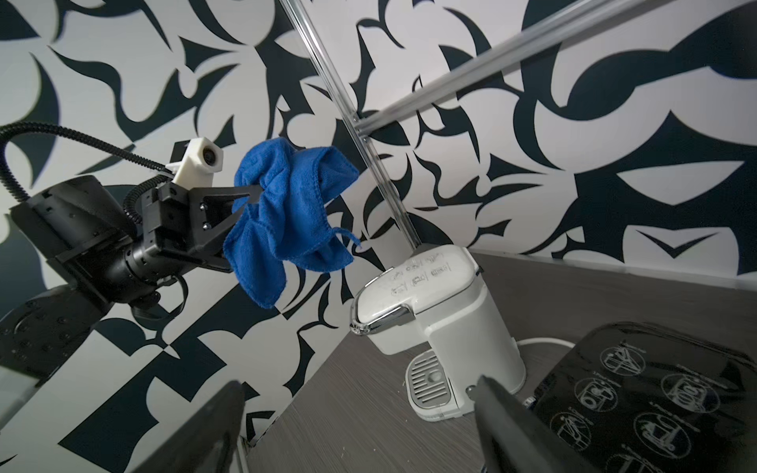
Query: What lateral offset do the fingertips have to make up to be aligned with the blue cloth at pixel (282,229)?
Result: 7.9 cm to the left
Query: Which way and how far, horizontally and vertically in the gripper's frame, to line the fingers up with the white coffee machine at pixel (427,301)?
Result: 8.0 cm to the right / 13.8 cm down
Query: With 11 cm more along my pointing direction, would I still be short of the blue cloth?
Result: yes
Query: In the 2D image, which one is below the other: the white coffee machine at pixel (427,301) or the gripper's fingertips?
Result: the gripper's fingertips
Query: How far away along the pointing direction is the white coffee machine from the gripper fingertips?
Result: 21.8 cm
